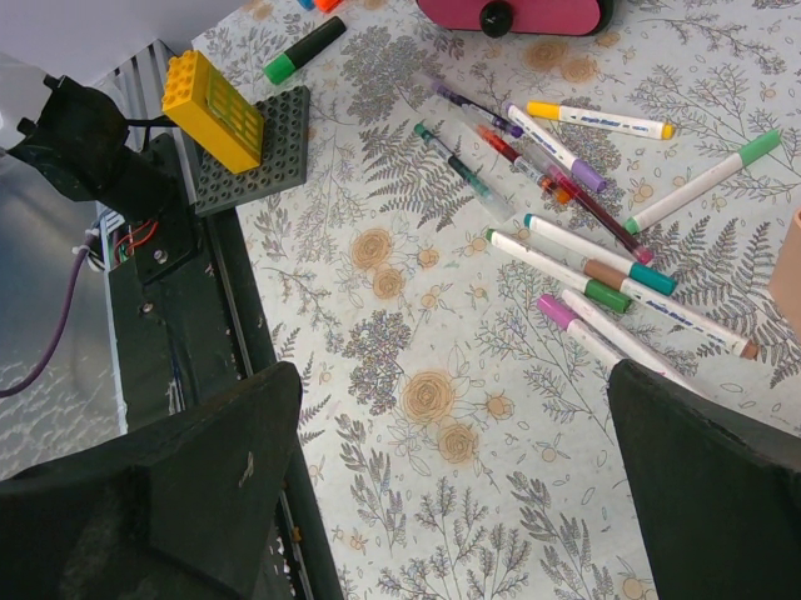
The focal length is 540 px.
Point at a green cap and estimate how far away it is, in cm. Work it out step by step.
Location: (612, 299)
Opposite edges: (586, 285), (627, 307)
Size in the image = √((627 - 586)² + (307 - 285)²) = 47 px
True size ≈ 3.1 cm
Distance = focal length × true size / size in the image = 540 × 3.1 / 47 = 35.6 cm
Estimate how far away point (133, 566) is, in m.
0.074
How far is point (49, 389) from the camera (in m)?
0.538
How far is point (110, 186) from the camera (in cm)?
52.1
